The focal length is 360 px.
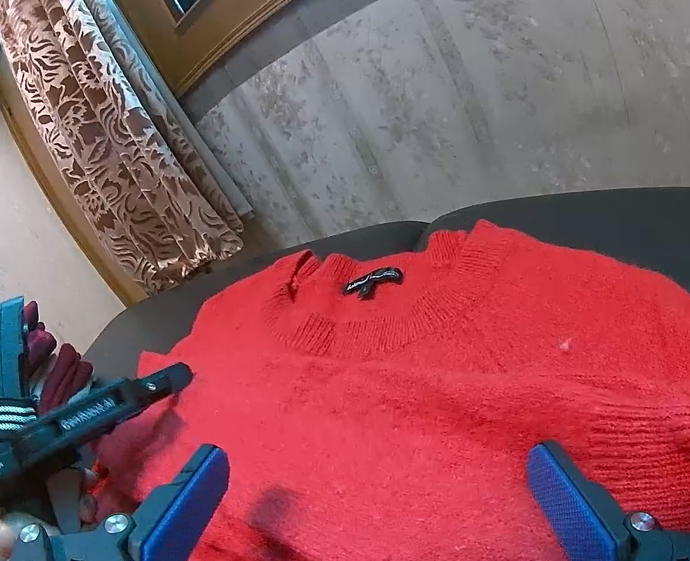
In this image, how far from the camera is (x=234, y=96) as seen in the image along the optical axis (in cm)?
52.0

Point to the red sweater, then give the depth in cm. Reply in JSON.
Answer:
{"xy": [435, 408], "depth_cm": 11.9}

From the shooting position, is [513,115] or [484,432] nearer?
[484,432]

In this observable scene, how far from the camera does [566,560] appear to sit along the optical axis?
61 mm

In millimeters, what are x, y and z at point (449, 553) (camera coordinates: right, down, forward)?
(29, 77, 77)

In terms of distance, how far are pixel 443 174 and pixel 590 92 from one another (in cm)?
23.4

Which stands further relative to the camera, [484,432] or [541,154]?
[541,154]

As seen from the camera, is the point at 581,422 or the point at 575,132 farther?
the point at 575,132

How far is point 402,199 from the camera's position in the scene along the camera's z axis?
20.77 inches

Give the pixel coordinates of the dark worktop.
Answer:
[670, 231]

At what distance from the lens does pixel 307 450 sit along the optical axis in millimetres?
130

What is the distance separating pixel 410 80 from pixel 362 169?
0.162 m

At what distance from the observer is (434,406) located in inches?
4.69

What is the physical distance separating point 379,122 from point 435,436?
446 mm

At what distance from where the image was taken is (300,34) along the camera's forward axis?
1.359ft

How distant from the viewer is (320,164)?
550 mm

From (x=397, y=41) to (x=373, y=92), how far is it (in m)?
0.083

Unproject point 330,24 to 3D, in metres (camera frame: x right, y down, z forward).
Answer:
(-0.027, -0.348, 0.392)

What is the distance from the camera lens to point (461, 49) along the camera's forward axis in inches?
13.74
